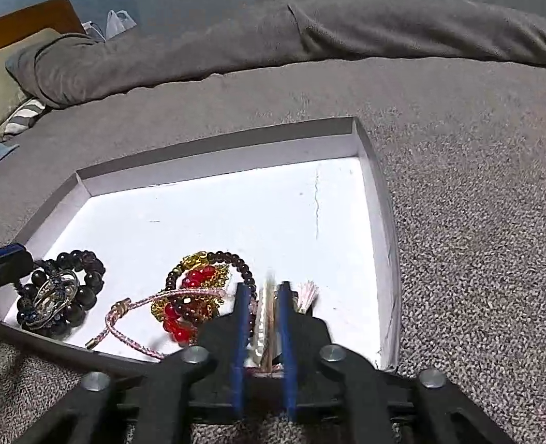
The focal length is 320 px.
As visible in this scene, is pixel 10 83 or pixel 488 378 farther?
pixel 10 83

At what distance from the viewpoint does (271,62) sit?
565 millimetres

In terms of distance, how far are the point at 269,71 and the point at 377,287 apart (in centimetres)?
48.9

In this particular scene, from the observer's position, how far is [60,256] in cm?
21.9

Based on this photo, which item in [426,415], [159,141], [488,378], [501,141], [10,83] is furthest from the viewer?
[10,83]

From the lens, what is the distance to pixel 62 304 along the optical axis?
0.567ft

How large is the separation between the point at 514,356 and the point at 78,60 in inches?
49.67

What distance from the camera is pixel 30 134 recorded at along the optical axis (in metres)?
0.737

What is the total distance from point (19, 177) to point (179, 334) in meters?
0.554

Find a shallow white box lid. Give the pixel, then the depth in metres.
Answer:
[212, 213], 0.234 metres

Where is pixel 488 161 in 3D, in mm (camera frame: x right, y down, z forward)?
(174, -47, 211)

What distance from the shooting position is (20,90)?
0.857 m

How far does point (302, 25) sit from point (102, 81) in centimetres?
58.5

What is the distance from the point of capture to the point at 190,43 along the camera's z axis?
62.6 centimetres

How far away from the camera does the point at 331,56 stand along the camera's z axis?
1.701ft

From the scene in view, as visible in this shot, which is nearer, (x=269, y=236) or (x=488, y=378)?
(x=488, y=378)

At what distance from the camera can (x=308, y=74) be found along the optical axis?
47.4 cm

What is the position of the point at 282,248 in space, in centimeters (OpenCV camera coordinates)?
(0.6, 1.6, 19.1)
